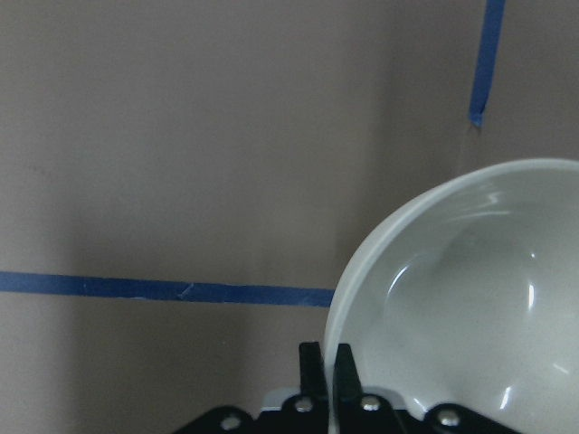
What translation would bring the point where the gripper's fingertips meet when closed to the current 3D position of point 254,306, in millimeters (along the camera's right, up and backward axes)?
(-31, 14, -45)

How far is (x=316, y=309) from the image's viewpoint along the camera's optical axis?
0.686ft

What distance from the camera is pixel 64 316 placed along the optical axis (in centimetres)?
19.5

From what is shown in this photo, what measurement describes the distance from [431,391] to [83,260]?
0.175 m

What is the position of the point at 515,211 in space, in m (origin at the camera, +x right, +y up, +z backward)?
(0.101, 0.002, -0.191)

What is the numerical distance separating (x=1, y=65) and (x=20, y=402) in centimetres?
15.5

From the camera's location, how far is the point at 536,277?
19.9cm

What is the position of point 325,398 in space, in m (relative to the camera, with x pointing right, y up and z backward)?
(0.009, -0.052, -0.121)

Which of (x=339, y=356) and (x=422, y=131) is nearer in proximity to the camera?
(x=339, y=356)

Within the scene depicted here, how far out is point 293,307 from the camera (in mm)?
208

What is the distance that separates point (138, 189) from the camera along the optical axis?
0.622 ft

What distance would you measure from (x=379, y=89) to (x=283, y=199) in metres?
0.068

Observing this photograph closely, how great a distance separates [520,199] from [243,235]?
0.126m

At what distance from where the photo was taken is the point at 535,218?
18.9cm

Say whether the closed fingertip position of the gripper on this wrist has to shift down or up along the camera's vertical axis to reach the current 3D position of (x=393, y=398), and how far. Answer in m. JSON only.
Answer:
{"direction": "down", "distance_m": 0.026}

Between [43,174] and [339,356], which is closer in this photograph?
[339,356]

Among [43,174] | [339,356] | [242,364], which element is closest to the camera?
[339,356]

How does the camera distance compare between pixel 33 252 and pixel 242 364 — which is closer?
pixel 33 252

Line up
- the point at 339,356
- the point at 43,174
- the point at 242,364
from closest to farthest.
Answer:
the point at 339,356 → the point at 43,174 → the point at 242,364

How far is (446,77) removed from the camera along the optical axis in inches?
7.76

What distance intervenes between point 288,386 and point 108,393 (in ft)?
0.290

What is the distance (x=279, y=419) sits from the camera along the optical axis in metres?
0.110

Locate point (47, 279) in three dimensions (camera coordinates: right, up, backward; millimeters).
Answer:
(-113, -29, -191)

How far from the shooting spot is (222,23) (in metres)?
0.182

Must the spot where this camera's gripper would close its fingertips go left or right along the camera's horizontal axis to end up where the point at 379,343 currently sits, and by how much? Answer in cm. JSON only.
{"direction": "right", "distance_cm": 2.9}

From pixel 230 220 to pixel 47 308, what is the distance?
0.094m

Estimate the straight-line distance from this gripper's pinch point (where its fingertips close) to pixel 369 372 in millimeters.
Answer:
46
